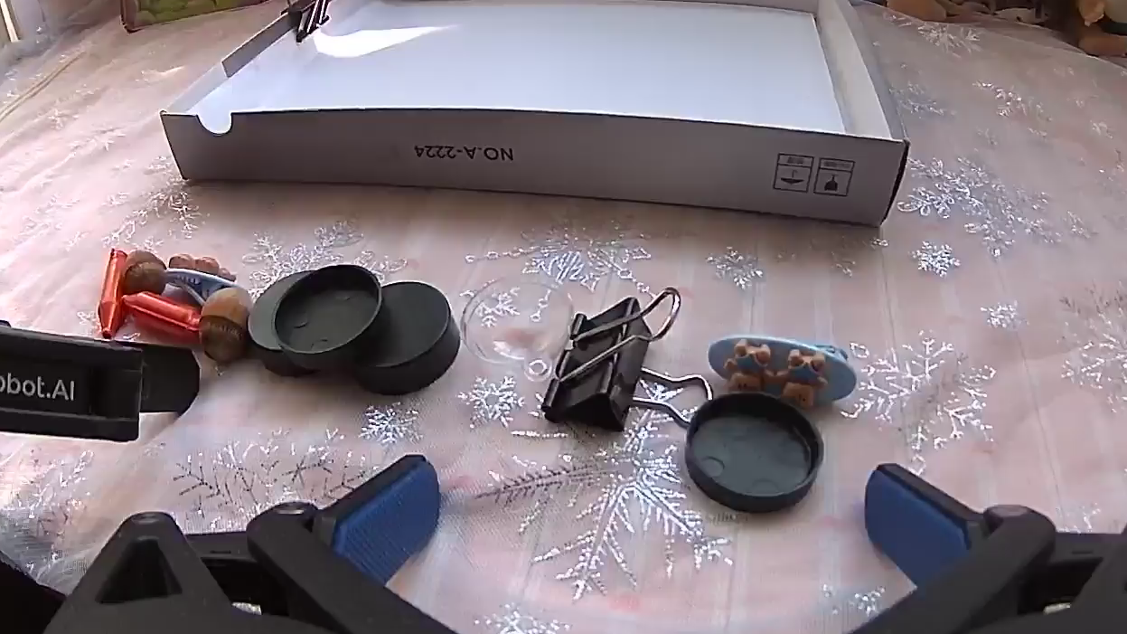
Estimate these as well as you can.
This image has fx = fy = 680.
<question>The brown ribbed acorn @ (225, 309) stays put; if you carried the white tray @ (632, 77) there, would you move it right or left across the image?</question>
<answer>Left.</answer>
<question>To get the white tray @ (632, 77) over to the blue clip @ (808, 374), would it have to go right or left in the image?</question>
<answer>Right.</answer>
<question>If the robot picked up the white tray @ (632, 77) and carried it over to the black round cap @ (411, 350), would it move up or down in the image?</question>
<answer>Down.</answer>
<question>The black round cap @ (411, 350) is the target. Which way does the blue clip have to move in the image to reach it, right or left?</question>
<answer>Left.</answer>
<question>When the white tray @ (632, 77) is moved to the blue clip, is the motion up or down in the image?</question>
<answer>Down.</answer>
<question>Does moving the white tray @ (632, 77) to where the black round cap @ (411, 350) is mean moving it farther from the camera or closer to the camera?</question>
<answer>Closer.</answer>
